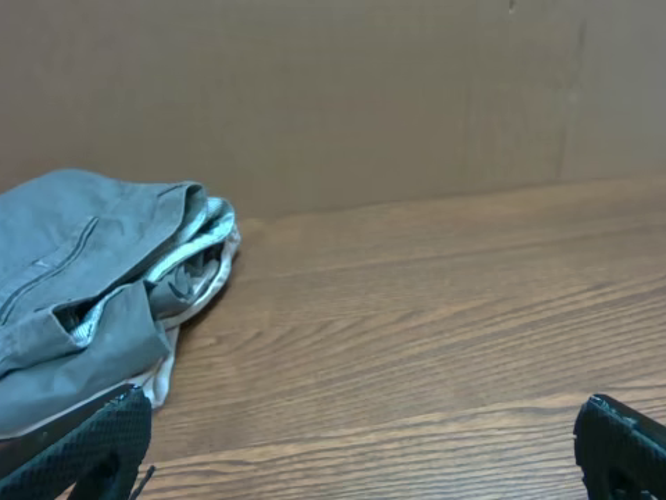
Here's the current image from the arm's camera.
From this vantage point, how far off is point (607, 31)? Measure in centimeters. A rough figure will do. Reply in plain English.
Answer:
Estimated at 53 cm.
Which one's further back, point (591, 47) or point (636, 399)? Reply in plain English.
Answer:
Point (591, 47) lies farther out.
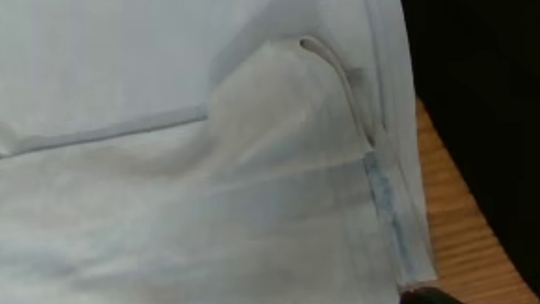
From this vantage point, how far off is point (15, 114)? Measure in centimeters. A rough figure will do. Reply in plain English.
Answer:
Estimated at 30 cm.
